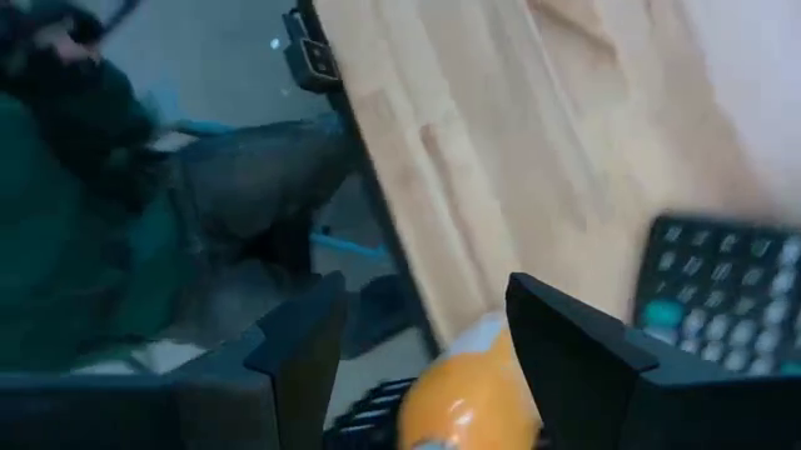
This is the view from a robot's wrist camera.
1. If the end effector travels 20 in straight along where it's pointed, does it stop short of the dark keypad calculator near (716, 296)?
No.
2. Relative to my fingertips, how far to the side is the dark keypad calculator near (716, 296)?
Right 9 in.
3. In the wrist-mounted camera's picture, how far above or below the tool's aim does the dark keypad calculator near (716, 296) appear?
Down 4 in.
